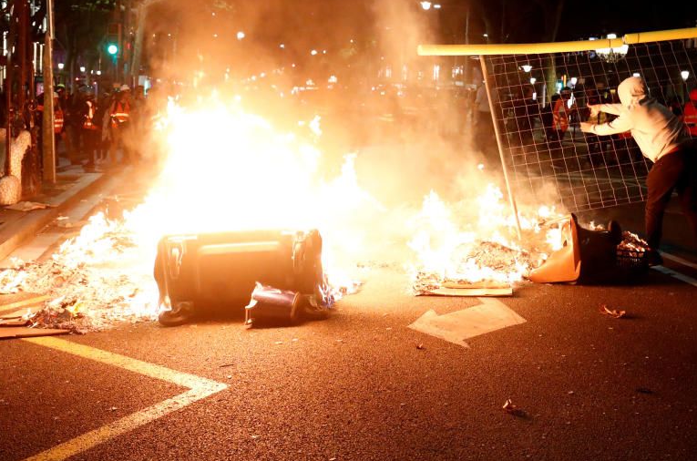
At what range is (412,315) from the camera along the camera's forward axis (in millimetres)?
6282

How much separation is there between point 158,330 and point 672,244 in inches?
231

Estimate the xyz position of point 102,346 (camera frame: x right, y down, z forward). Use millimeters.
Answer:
(-1589, 750, 5541)

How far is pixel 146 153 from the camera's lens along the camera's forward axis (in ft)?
65.7

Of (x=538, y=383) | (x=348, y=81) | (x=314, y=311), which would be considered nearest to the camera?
(x=538, y=383)

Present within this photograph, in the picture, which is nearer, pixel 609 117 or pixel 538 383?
pixel 538 383

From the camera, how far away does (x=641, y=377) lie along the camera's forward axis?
16.0 feet

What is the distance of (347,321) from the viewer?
6.11 m

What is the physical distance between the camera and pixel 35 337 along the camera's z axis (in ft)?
18.9

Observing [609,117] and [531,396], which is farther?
[609,117]

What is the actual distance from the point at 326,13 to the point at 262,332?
18.8 m

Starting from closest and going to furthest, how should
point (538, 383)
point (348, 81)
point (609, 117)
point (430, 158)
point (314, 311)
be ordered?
point (538, 383), point (314, 311), point (609, 117), point (430, 158), point (348, 81)

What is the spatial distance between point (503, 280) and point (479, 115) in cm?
1232

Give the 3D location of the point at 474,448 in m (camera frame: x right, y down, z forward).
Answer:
(0.58, 1.00, 3.89)

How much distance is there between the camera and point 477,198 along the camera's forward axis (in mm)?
11629

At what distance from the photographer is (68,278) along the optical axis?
735 cm

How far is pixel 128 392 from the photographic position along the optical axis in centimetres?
466

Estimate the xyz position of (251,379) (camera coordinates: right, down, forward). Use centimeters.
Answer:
(-55, 85, 486)

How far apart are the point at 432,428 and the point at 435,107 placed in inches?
622

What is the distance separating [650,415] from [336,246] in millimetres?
5021

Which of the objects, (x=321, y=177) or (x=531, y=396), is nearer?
(x=531, y=396)

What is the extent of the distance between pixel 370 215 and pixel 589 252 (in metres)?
4.26

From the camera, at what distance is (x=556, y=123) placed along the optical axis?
15.4 m
